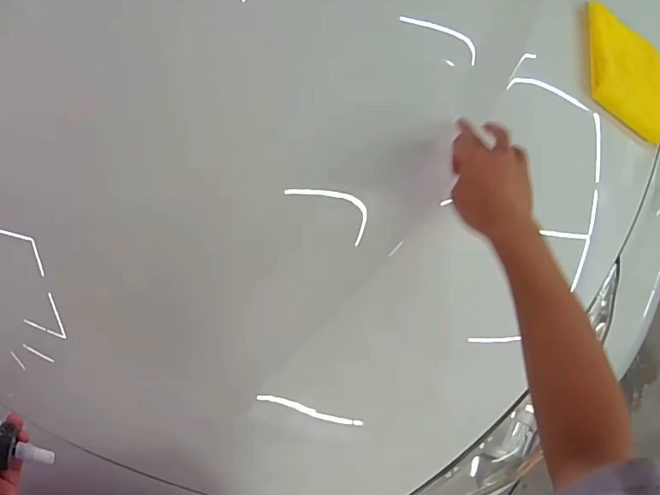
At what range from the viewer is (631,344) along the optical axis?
0.813 meters

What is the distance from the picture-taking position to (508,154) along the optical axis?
540 millimetres

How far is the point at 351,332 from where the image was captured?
2.134 feet

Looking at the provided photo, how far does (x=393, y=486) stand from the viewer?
0.729 metres

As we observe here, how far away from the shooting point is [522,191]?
51.5 cm

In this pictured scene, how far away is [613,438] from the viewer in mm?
352

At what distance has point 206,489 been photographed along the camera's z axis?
666 millimetres

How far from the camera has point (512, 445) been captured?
2.377ft
